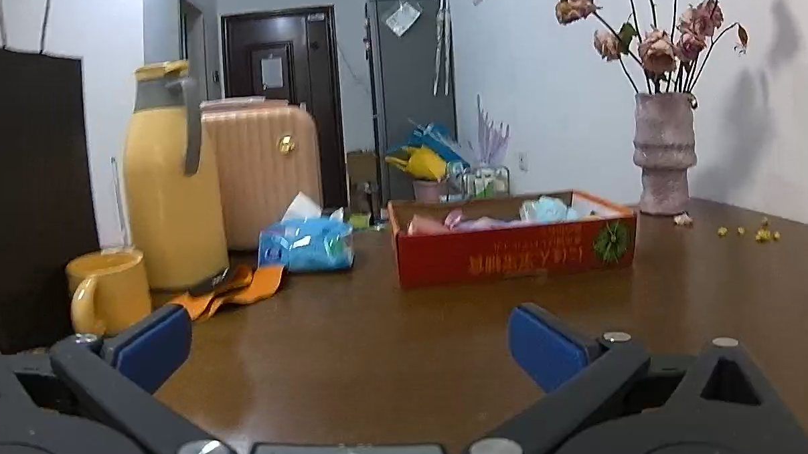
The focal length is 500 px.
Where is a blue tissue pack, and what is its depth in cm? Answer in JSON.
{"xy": [306, 245], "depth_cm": 70.5}
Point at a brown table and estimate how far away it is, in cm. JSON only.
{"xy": [420, 354], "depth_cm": 43.6}
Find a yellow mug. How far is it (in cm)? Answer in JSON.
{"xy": [110, 290], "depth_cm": 49.1}
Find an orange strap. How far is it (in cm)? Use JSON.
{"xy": [229, 290], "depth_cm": 63.7}
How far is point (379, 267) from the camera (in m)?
0.71
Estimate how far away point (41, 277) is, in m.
0.46
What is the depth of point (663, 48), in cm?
68.8
